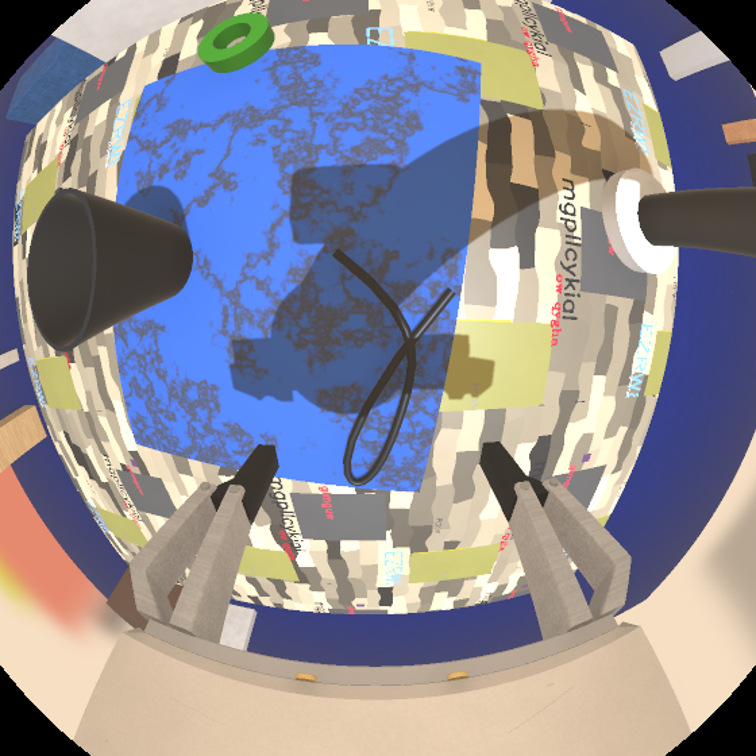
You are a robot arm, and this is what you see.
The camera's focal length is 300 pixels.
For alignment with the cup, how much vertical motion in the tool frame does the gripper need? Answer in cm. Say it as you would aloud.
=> Up eleven centimetres
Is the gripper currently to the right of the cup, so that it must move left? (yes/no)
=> Yes
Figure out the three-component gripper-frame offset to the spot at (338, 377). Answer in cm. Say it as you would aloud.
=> Left three centimetres / up two centimetres / forward seven centimetres
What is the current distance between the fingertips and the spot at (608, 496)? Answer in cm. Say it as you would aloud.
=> Thirty-one centimetres
